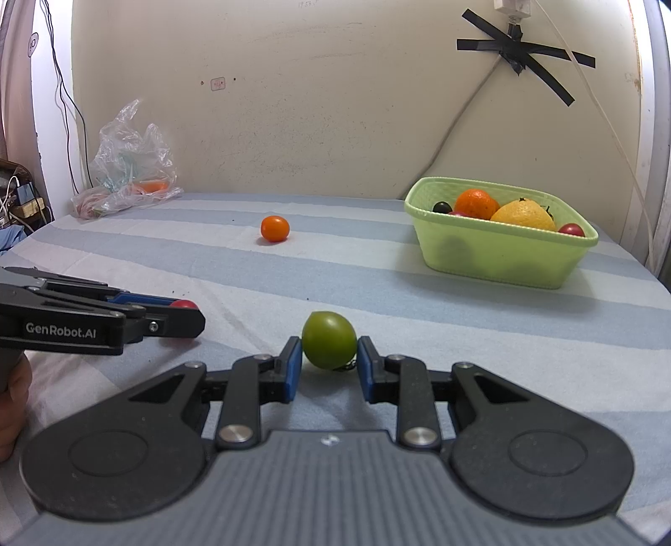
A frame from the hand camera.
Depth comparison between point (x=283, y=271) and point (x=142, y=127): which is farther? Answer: point (x=142, y=127)
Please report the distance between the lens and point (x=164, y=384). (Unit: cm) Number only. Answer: 7.4
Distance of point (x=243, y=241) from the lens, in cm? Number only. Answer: 33.8
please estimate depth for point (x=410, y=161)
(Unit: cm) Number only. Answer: 46.5
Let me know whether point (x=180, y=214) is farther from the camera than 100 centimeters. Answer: No.
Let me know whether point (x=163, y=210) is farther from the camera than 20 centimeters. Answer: Yes.
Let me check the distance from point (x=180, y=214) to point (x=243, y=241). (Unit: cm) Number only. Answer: 19.4
